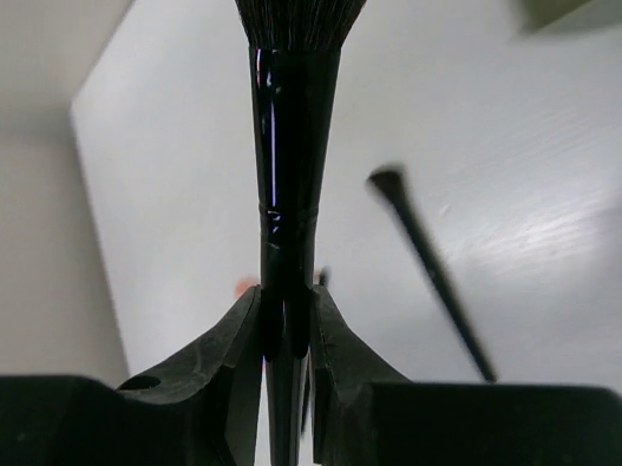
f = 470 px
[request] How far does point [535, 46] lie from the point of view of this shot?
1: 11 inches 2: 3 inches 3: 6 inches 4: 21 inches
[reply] 1: 11 inches
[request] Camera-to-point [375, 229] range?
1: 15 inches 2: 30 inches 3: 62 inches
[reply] 1: 15 inches
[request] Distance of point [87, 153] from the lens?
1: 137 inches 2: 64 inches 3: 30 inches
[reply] 3: 30 inches
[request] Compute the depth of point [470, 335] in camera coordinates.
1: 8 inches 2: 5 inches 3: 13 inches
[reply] 3: 13 inches
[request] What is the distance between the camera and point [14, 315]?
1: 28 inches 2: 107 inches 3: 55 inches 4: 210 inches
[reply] 1: 28 inches
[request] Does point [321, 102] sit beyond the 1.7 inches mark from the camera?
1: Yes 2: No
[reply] 1: Yes
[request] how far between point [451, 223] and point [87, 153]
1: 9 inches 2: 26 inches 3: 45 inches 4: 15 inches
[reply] 2: 26 inches
